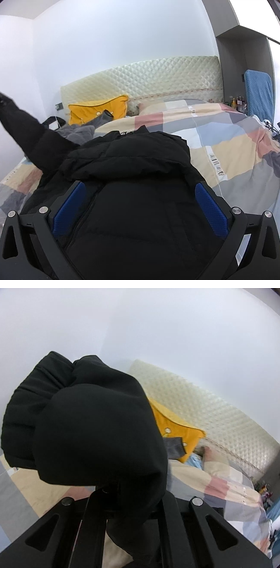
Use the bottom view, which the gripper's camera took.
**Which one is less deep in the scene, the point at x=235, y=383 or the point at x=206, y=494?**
The point at x=206, y=494.

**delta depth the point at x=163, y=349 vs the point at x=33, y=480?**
Approx. 0.672 m.

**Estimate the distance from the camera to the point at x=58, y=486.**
Approx. 0.403 m.

